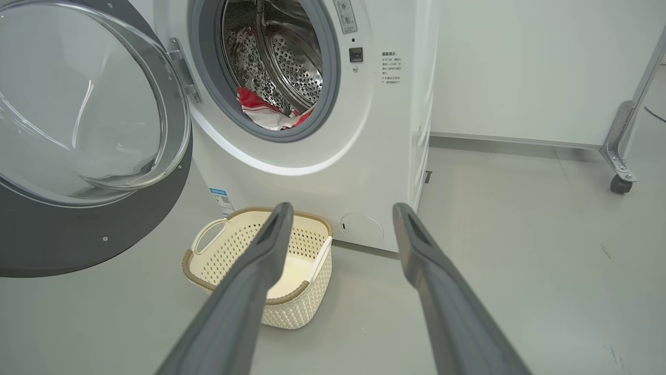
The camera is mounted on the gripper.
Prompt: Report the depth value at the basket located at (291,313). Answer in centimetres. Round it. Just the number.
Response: 44

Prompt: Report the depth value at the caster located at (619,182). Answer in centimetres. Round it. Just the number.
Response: 70

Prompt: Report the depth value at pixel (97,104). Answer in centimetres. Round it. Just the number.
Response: 41

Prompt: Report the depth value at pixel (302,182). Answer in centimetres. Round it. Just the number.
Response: 57

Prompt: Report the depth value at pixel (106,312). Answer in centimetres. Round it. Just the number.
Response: 58

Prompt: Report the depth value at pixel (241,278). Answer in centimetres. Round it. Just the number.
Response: 7

